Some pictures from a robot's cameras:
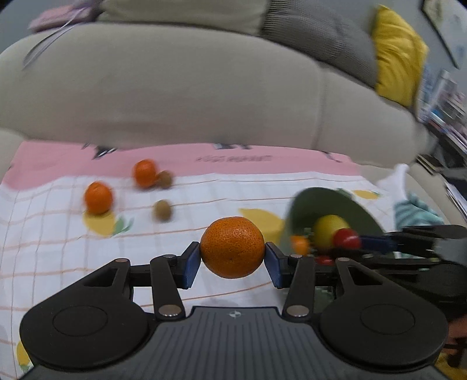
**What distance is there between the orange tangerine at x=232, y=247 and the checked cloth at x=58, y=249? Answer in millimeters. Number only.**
249

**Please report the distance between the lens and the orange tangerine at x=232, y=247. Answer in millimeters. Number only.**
131

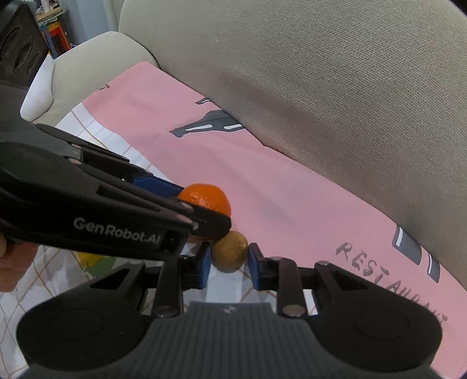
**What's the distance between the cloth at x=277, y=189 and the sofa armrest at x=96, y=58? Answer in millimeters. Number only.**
414

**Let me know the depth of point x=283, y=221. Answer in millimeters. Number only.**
187

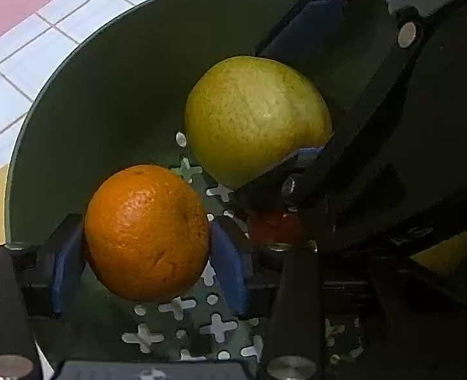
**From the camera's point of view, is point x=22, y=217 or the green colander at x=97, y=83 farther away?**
green colander at x=97, y=83

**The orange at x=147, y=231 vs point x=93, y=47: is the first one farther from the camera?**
no

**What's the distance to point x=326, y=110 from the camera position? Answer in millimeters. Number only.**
197

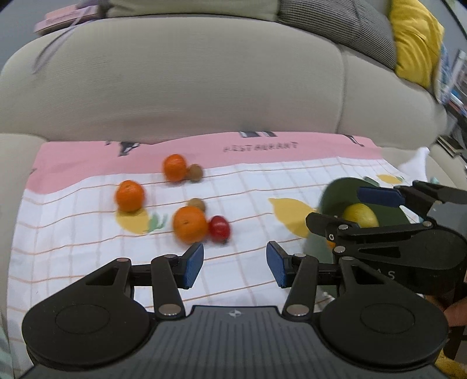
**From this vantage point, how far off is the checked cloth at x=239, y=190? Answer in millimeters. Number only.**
352

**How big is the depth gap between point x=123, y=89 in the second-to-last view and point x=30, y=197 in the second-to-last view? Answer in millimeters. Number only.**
52

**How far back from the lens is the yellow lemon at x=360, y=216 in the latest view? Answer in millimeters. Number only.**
280

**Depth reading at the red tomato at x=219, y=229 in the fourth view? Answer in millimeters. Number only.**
273

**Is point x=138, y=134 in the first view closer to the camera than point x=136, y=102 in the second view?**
no

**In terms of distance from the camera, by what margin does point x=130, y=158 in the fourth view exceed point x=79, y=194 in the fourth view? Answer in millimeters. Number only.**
61

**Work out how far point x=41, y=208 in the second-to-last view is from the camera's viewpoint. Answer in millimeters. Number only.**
145

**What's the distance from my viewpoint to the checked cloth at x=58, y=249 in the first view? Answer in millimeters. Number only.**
211

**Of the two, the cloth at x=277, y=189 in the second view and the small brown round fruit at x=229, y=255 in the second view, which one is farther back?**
cloth

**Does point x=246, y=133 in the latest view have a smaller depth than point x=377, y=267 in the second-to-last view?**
no

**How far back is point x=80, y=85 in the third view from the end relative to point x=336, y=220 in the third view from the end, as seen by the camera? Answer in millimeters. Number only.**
93

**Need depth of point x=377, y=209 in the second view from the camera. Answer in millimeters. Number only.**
200

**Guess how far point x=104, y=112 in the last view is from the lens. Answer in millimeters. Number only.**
376

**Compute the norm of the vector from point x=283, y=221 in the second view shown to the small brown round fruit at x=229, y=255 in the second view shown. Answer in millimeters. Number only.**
71

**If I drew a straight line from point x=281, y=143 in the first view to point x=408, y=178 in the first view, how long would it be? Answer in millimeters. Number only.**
714

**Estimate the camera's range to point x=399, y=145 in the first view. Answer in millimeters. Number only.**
763

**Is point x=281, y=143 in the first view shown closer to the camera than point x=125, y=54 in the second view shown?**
no

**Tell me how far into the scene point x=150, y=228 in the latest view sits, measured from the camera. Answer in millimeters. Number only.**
282

